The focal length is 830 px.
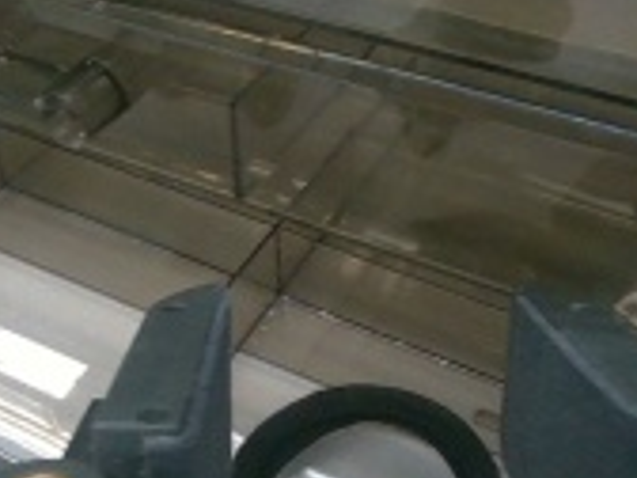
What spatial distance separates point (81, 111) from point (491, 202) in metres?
0.061

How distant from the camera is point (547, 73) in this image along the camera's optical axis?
0.310ft

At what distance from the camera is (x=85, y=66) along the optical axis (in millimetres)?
124

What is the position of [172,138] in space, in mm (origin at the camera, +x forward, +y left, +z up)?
(128, 23, 15)

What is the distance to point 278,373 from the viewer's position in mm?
148

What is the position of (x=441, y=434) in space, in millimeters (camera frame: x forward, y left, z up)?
(132, -20, -31)

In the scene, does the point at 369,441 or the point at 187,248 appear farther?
the point at 187,248

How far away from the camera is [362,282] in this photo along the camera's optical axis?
163 mm

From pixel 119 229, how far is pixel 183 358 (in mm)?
106

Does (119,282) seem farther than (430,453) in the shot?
Yes

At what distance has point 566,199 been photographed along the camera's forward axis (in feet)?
0.341

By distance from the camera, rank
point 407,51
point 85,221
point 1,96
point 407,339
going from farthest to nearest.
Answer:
point 85,221
point 407,339
point 1,96
point 407,51

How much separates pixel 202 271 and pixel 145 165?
3.7 centimetres

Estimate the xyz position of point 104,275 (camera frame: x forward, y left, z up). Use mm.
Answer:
(165, 44, -7)

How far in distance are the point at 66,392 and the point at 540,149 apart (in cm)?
9.1

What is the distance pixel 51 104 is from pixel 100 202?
2.32 inches

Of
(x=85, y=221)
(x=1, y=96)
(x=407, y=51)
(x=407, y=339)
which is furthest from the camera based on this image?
(x=85, y=221)

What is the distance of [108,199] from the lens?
7.08 inches

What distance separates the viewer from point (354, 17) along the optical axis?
10.1 cm

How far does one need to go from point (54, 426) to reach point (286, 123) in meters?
0.066

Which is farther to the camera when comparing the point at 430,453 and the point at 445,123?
the point at 430,453

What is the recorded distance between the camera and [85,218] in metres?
0.177

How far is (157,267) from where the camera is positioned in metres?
0.167
